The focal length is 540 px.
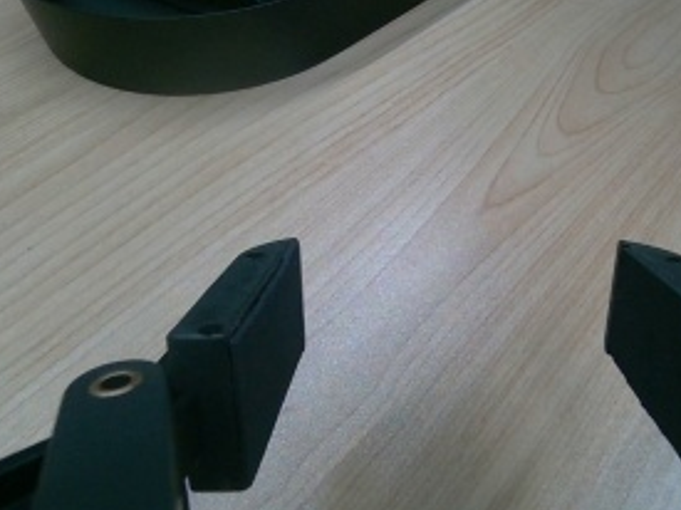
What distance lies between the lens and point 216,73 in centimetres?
20.1

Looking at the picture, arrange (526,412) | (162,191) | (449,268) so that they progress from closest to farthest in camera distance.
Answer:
(526,412) < (449,268) < (162,191)

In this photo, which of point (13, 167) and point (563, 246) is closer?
point (563, 246)

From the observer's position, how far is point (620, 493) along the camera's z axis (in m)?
0.11

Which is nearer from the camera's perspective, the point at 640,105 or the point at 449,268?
the point at 449,268

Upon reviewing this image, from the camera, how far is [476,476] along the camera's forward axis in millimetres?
118

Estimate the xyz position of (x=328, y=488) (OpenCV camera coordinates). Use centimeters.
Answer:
(-0.2, 5.2, 12.0)

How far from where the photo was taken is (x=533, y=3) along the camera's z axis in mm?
232

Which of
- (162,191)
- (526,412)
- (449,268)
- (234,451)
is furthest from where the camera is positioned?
(162,191)

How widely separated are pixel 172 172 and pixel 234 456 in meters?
0.13

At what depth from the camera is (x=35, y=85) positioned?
218mm

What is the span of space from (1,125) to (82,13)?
5.0 centimetres

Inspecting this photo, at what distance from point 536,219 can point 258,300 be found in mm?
108

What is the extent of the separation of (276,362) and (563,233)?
0.10 meters

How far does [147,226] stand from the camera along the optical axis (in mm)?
171

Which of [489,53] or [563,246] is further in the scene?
[489,53]

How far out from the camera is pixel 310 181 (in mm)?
177

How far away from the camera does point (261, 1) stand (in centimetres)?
21.0

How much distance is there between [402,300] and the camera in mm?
147

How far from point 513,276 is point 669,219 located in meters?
0.06

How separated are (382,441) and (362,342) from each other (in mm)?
26

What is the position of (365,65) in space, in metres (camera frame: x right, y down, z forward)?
(0.010, -0.075, 0.213)

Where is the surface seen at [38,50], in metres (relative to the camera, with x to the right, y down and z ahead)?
(-0.121, -0.083, 0.232)
